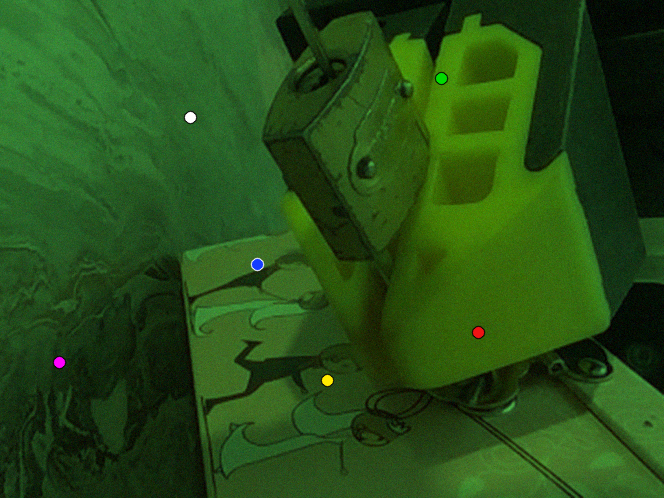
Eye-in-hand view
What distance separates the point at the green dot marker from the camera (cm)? 13.1cm
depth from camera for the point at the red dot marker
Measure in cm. 11.8cm
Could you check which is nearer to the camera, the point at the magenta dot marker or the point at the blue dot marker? the point at the magenta dot marker
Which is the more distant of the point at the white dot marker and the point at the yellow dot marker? the point at the white dot marker
